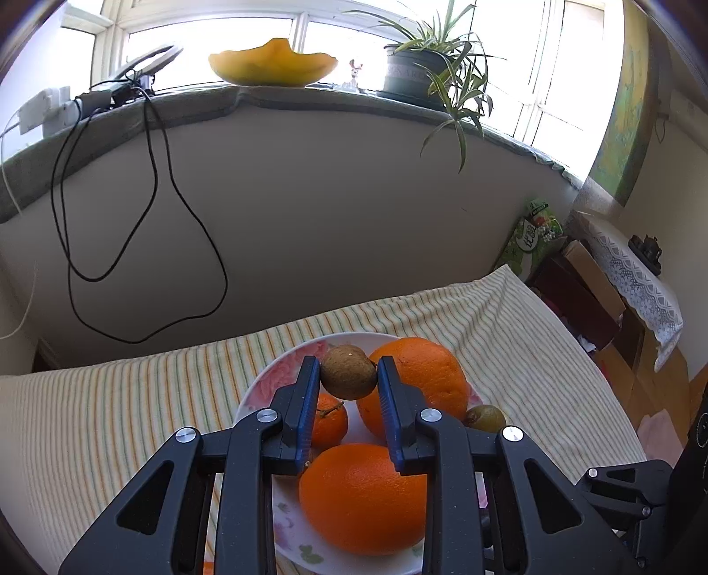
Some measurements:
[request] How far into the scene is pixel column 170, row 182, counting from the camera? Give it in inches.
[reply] About 10.0 in.
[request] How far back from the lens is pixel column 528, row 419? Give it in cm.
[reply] About 19.8 cm.
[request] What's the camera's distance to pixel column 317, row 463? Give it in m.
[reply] About 0.116 m.
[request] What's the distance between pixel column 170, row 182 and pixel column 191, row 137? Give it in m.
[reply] About 0.060 m.
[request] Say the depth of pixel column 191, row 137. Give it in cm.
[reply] About 23.4 cm.
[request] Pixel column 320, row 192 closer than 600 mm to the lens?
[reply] Yes.
